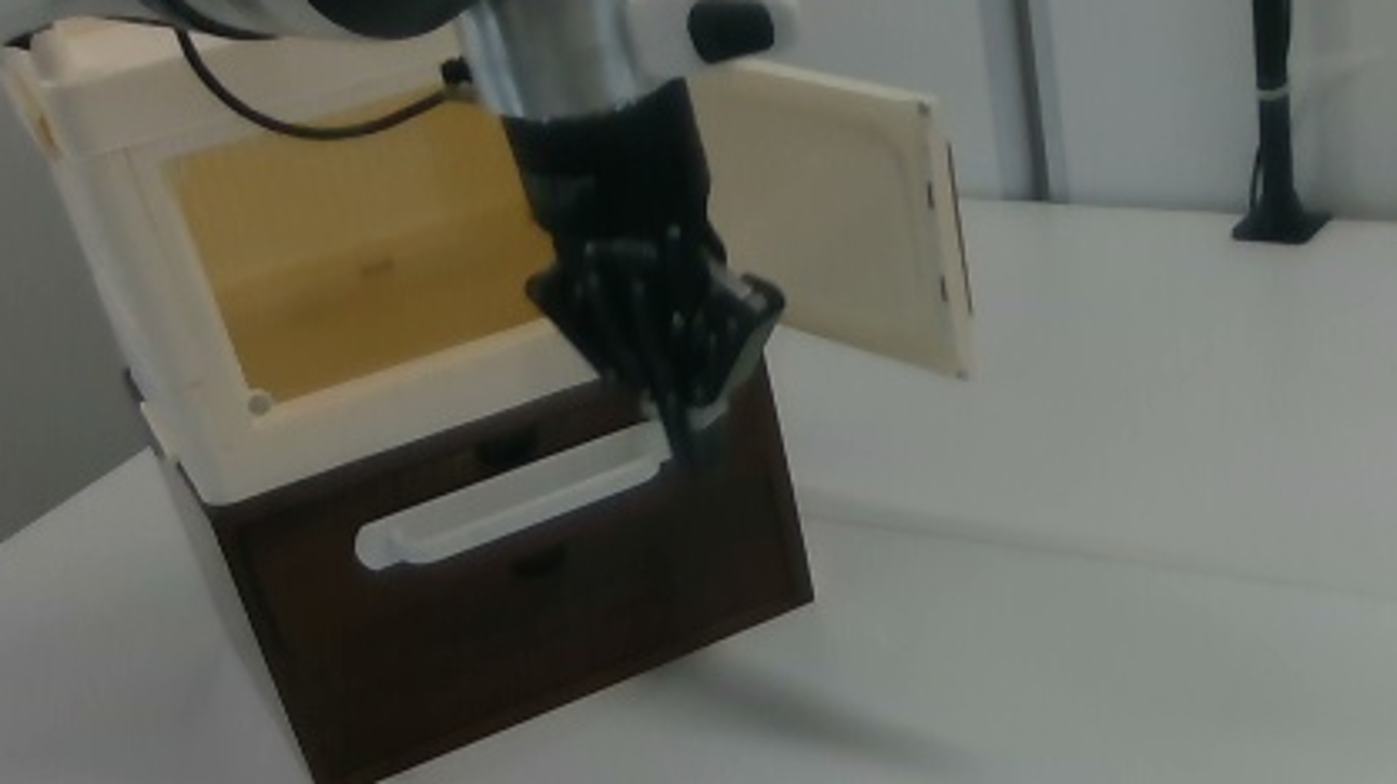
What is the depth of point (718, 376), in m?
0.854
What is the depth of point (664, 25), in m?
0.769
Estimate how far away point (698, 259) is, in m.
0.825
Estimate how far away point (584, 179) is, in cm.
79.6
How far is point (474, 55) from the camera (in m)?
0.777
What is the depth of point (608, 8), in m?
0.757
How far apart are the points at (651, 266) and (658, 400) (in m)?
0.069
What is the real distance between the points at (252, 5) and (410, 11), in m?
0.054
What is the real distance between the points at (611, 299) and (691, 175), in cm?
6.9
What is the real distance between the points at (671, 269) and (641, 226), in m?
0.028
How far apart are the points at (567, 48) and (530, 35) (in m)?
0.014
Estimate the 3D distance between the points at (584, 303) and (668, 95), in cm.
11.5
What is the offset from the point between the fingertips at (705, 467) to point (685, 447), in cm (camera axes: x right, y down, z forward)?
-0.6, -0.7, -1.8
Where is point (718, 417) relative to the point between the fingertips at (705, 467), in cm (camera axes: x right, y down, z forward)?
0.9, -2.0, -2.2
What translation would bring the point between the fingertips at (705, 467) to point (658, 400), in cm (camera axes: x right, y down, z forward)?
-1.7, -2.7, -2.8
